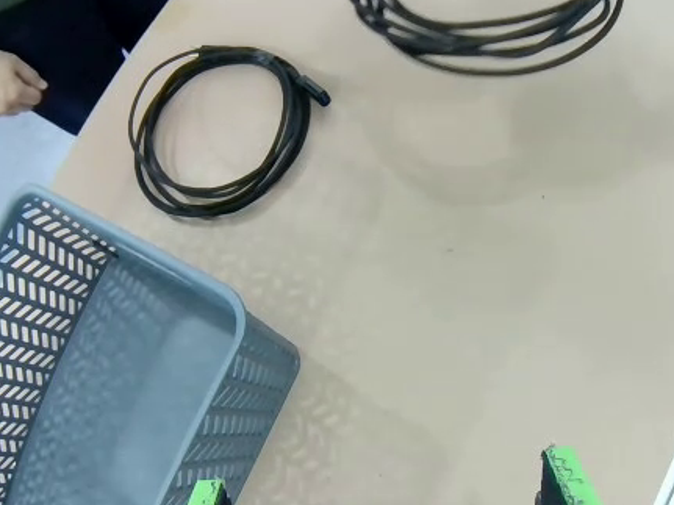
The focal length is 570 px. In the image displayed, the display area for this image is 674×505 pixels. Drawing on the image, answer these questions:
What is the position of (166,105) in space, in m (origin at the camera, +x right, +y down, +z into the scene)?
(-0.160, -0.139, 0.505)

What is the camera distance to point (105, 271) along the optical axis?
0.480 metres

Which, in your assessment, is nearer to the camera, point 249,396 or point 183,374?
point 249,396

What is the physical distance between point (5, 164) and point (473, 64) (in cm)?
159.3

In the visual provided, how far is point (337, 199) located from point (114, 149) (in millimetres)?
223

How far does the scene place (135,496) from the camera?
1.353 feet

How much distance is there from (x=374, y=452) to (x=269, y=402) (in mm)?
80

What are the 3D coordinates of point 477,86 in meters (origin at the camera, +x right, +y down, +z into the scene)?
(0.115, -0.139, 0.448)

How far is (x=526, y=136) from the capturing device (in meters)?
0.427

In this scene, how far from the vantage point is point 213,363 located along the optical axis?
0.435m

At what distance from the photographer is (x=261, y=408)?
1.226 feet

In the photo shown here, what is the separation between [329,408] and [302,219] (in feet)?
0.474

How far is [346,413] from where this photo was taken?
0.381 m

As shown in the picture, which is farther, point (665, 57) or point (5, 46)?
point (5, 46)

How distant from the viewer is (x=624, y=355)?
362mm

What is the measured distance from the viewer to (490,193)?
41.6 cm
